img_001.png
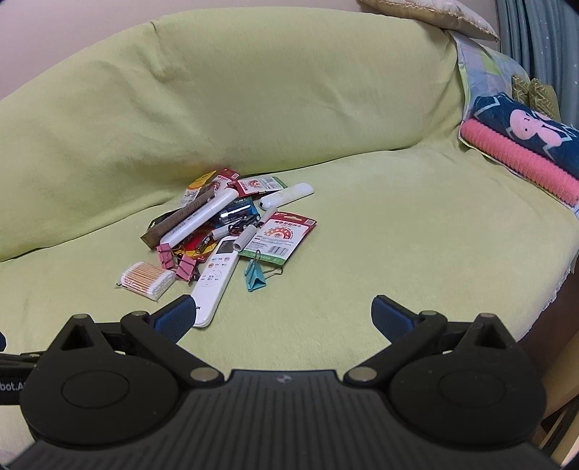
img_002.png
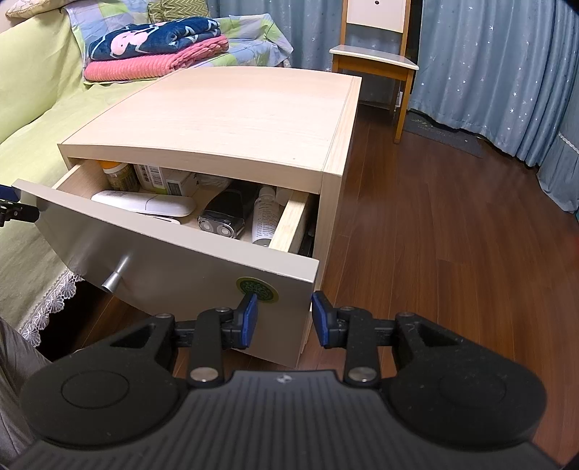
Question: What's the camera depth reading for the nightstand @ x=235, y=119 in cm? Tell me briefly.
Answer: Estimated at 26.0 cm.

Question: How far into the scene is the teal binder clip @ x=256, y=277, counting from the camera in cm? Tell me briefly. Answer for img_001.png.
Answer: Depth: 33.7 cm.

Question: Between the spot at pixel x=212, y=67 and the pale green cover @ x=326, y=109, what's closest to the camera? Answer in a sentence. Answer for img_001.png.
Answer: The closer one is the spot at pixel x=212, y=67.

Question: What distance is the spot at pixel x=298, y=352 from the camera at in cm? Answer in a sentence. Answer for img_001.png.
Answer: The spot at pixel x=298, y=352 sits about 26.0 cm away.

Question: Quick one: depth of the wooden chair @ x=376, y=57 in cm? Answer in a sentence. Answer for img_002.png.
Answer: It's 90.4 cm away.

